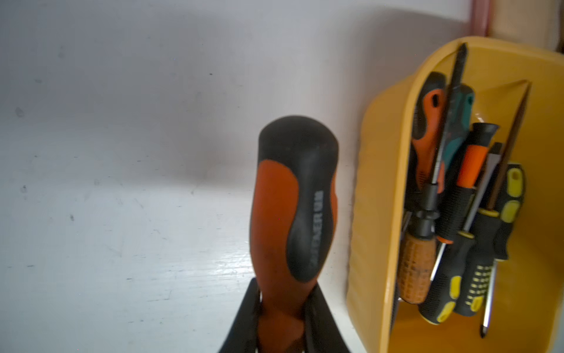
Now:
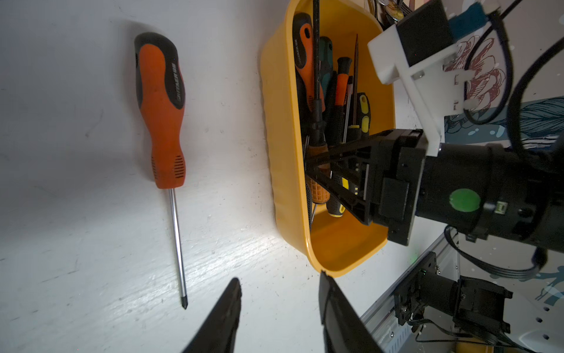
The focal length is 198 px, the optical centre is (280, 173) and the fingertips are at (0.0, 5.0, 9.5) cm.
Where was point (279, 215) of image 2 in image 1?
[351, 298]
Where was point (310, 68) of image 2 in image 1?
[429, 140]
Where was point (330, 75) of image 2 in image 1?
[461, 141]
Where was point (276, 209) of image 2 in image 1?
[349, 287]
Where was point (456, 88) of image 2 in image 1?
out of view
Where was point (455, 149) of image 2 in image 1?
out of view
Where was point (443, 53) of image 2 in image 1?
out of view
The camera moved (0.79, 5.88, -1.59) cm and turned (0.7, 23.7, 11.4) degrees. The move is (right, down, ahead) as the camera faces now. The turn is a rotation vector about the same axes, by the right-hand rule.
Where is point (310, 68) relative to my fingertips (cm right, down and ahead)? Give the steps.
Match in image 1: (429, 140)
Lens distortion: small, but non-square pixels can throw off triangulation
Depth: about 18.6 cm
Right of the camera: about 2.8 cm
Down from the camera: about -9.2 cm
From the fingertips = (right, down, depth) - fingertips = (2.8, -9.2, 18.6) - (0.0, 5.0, 9.5) = (2.8, -14.2, 9.1) cm
Between the fingers? no
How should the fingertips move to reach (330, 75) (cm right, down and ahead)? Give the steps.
Match in image 1: (461, 141)
Lens distortion: small, but non-square pixels can throw off triangulation
Depth: about 22.2 cm
Right of the camera: about 5.7 cm
Down from the camera: about -10.2 cm
From the fingertips = (right, down, depth) - fingertips = (5.7, -10.2, 22.2) - (0.0, 5.0, 9.5) = (5.7, -15.2, 12.7) cm
Between the fingers? no
